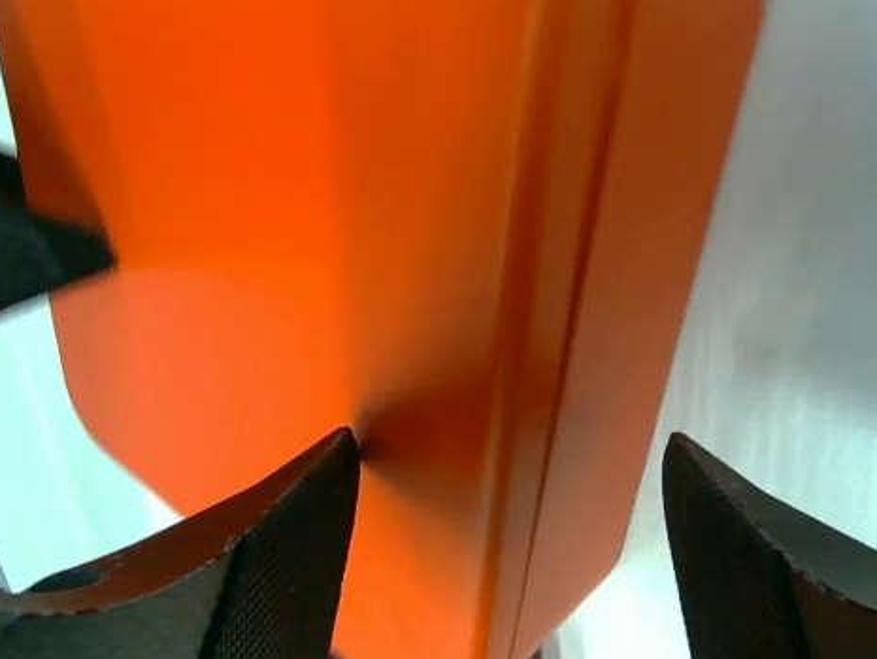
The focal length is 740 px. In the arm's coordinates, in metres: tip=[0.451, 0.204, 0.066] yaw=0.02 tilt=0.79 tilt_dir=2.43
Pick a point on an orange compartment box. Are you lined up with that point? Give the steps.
Orange compartment box: pixel (393, 152)
Where the gripper would land if it went straight down: (509, 447)
Gap right in the picture: about -0.007 m
Gap up in the picture: about 0.059 m
Picture right, in the arm's axes = (cos(yaw), sin(yaw)) = (cos(0.02), sin(0.02)) = (1.000, 0.020)
Picture up, in the arm's axes = (-sin(yaw), cos(yaw)) = (-0.020, 1.000)
Move = gap right * picture right + gap up * picture up = -0.007 * (1.000, 0.020) + 0.059 * (-0.020, 1.000) = (-0.008, 0.059) m
New position = tip + move = (0.451, 0.204) + (-0.008, 0.059) = (0.443, 0.263) m
Distance to move = sqrt((-0.008)^2 + 0.059^2) = 0.060 m
Lined up (within 0.02 m)? 0.060 >= 0.02, so no
